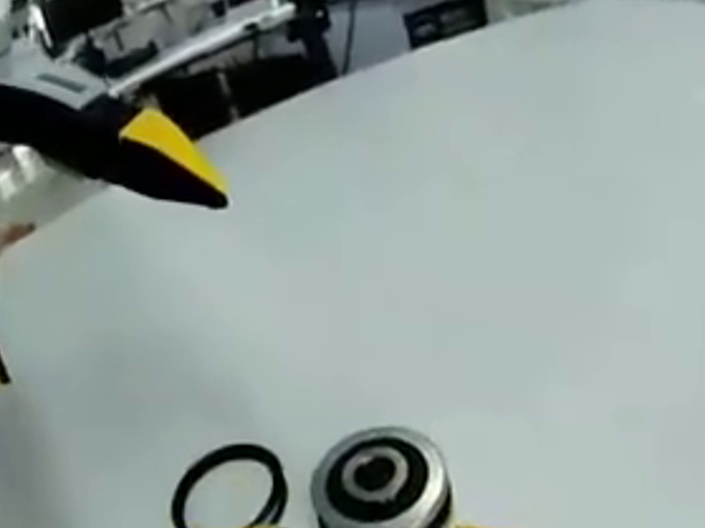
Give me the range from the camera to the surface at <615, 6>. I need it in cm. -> 79.1
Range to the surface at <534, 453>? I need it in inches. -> 6.3
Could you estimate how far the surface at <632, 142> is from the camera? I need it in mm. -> 328
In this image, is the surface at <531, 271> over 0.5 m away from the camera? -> No.
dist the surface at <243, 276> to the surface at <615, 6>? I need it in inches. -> 33.7
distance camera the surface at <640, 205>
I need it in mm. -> 263
